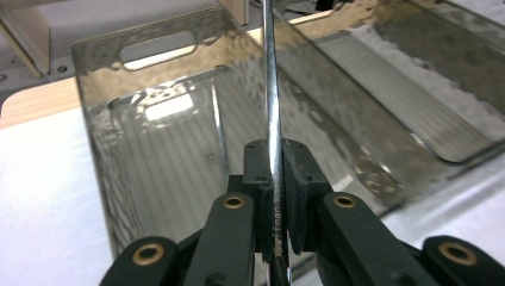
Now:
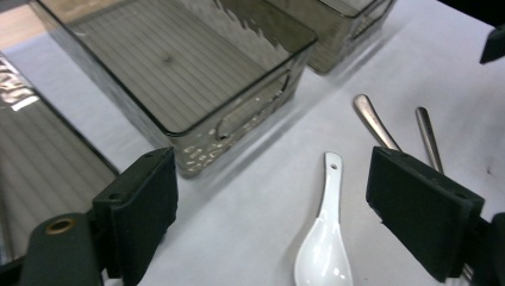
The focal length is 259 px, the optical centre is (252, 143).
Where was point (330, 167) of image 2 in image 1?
out of view
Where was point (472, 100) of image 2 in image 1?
out of view
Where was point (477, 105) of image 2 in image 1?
out of view
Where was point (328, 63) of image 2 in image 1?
out of view
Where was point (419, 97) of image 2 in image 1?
out of view
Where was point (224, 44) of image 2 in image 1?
[416, 89]
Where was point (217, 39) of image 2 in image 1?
[408, 84]
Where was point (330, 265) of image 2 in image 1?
out of view
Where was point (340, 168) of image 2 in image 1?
out of view
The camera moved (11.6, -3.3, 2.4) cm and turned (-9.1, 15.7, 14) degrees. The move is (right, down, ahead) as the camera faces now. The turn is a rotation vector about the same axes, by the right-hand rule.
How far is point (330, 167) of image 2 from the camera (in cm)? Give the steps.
Same point in image 1: out of view, so can't triangulate
Depth by eye ≈ 23.4 cm
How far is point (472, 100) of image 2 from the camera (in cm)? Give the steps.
Same point in image 1: out of view, so can't triangulate
Depth by eye ≈ 30.7 cm
